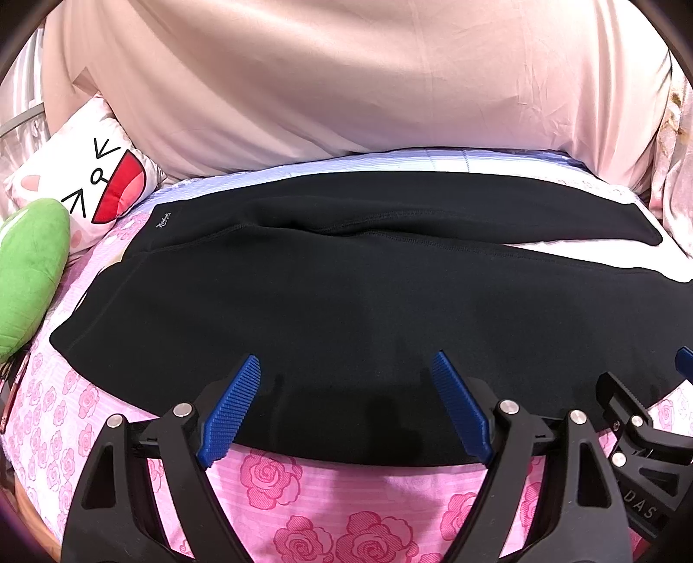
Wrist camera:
Query: Okay, pixel x=139, y=280 versus the beige cover at x=346, y=87: which one's closer to the camera?
Result: pixel x=139, y=280
Query: How far back from the lens is pixel x=241, y=66? Report lengths in centimetres. Leave out the unit.
Result: 30.6
Query: what is distance of pixel x=189, y=357 to the camera
Report lengths in centimetres. Leave out the unit.
Result: 17.8
Query: Compute the depth of pixel x=206, y=400 in camera coordinates. Report lengths in centimetres. Leave out the unit.
Result: 7.6
Query: Distance between pixel x=189, y=357 and the beige cover at x=346, y=87 please
Report lengths in centimetres. Leave out the unit.
Result: 41.7
